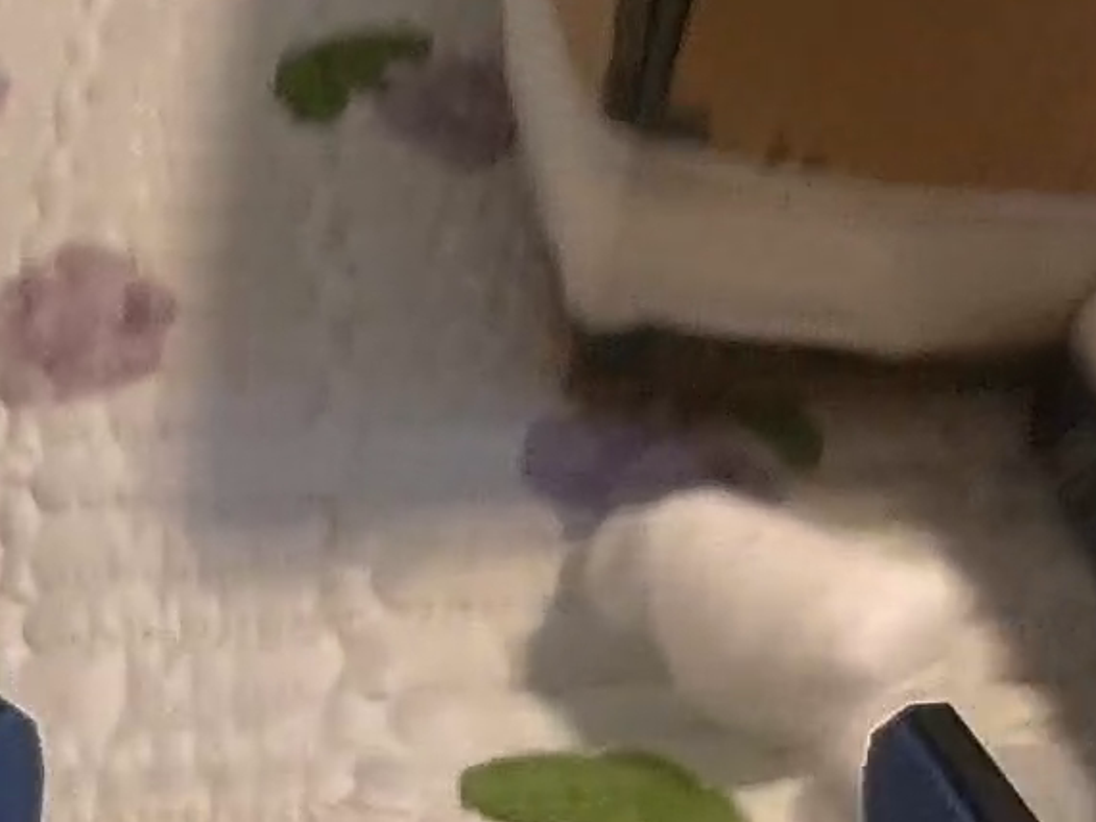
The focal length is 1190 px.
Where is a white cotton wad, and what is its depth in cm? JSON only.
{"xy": [789, 628], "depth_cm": 16.2}
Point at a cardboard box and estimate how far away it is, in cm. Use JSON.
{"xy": [1087, 125], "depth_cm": 16.7}
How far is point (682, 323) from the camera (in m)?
0.206
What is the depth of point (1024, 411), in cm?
23.3
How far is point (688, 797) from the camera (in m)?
0.166
